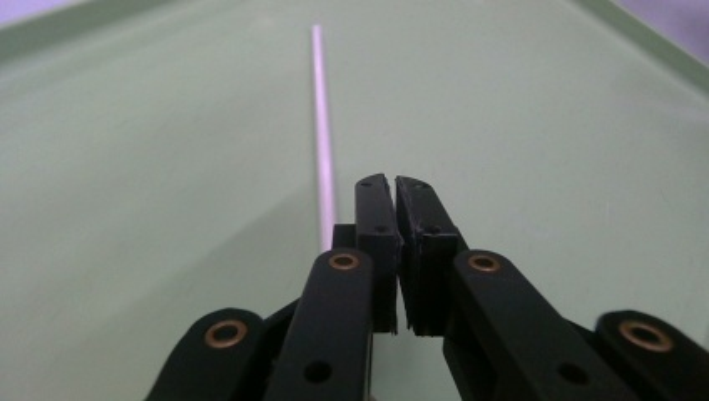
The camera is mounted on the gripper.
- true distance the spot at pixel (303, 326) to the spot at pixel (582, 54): 24 cm.
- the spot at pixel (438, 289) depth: 8 cm.
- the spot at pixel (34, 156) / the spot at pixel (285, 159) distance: 8 cm.
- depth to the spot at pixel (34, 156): 12 cm.
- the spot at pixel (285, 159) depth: 14 cm.
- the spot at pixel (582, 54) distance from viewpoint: 21 cm.
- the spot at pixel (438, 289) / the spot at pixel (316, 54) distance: 13 cm.
